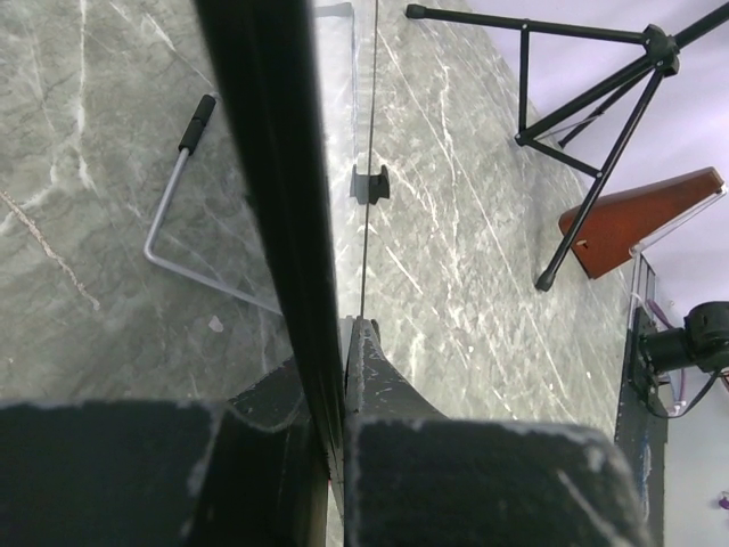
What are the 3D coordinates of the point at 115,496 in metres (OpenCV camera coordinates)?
(-0.017, 0.015, 0.030)

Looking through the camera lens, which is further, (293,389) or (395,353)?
(395,353)

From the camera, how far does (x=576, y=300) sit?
641 mm

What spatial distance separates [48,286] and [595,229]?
0.677m

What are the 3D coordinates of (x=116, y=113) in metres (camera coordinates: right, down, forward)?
(-0.160, -0.106, 0.288)

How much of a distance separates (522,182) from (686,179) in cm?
21.2

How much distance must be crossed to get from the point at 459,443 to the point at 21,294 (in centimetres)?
25.9

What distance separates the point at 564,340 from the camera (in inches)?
22.59

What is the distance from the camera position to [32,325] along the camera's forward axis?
0.219 m

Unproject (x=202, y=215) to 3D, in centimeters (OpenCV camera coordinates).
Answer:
(-10.9, -4.1, 30.2)

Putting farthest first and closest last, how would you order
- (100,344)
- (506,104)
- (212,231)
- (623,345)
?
(506,104), (623,345), (212,231), (100,344)

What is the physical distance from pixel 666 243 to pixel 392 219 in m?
0.752

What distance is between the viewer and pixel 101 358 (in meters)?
0.233

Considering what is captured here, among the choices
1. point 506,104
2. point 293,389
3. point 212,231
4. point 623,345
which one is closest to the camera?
point 293,389

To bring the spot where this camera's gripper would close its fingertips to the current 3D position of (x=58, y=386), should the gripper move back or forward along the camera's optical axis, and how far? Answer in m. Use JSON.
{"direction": "forward", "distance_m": 0.068}

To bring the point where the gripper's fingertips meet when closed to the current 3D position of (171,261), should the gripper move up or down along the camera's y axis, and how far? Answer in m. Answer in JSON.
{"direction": "up", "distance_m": 0.027}

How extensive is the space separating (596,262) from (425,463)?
0.745m

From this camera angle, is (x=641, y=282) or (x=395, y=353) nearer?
(x=395, y=353)

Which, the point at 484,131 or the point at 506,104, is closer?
the point at 484,131

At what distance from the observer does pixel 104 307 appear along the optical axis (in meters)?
0.242

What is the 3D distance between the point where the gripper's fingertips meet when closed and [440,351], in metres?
0.276

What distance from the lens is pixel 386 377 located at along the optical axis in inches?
3.76

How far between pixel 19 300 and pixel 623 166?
945 mm

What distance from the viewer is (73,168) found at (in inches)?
10.16

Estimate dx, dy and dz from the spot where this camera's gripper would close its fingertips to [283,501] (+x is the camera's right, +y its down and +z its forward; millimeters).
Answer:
(-4, 11, -93)

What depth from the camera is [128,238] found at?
10.40 inches

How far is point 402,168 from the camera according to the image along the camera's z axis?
1.566 ft
